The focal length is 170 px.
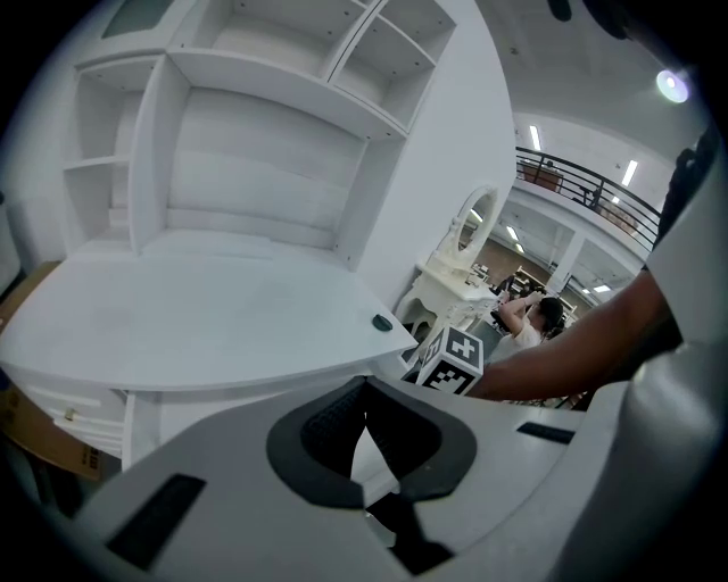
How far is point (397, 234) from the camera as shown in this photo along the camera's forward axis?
0.982m

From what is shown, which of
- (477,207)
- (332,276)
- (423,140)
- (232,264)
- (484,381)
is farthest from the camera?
(477,207)

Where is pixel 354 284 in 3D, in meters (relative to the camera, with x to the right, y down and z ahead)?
(-0.030, -0.030, 0.574)

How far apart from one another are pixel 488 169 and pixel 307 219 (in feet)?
4.810

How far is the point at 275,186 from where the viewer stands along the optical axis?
0.533 m

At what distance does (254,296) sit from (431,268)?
48.55 inches

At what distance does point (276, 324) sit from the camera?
0.305 metres

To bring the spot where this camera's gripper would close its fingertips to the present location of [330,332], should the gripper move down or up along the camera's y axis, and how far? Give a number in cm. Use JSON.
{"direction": "down", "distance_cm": 2.7}

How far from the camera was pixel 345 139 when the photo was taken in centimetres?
53.8

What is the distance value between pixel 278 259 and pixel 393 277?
841mm

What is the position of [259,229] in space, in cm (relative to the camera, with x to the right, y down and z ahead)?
(-39.9, -25.0, 58.4)

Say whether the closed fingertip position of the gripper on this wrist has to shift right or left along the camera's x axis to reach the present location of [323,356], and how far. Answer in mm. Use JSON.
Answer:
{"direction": "left", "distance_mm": 78}

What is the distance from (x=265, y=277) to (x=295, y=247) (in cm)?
28.9

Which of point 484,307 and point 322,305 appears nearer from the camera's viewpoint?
point 322,305

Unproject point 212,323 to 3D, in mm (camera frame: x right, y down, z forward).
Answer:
(-261, 52, 239)

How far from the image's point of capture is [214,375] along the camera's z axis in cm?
17.8

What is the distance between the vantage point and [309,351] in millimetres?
285

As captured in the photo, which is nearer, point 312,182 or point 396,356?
point 396,356

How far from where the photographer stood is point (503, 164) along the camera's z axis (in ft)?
3.512

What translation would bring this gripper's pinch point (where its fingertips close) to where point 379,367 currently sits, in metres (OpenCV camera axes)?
(0.038, 0.161, 0.363)

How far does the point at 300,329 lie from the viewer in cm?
32.1

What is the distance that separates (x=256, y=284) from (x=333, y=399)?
39.1cm

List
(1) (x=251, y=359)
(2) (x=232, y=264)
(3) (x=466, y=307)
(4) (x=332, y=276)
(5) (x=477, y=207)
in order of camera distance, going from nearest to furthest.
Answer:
1. (1) (x=251, y=359)
2. (2) (x=232, y=264)
3. (4) (x=332, y=276)
4. (3) (x=466, y=307)
5. (5) (x=477, y=207)

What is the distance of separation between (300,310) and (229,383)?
0.205 m

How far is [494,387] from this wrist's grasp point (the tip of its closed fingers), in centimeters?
21.4

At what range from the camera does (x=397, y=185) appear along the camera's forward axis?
783mm
